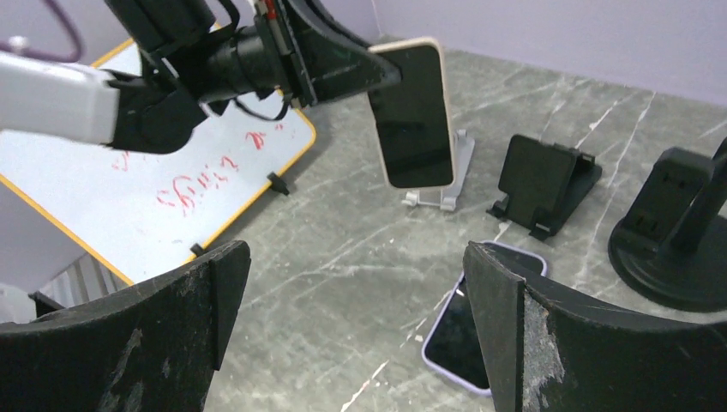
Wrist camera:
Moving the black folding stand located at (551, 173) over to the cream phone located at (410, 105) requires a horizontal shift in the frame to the left.
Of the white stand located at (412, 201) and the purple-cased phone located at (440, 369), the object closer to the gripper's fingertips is the purple-cased phone.
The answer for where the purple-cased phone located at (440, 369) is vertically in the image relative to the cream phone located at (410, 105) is down.
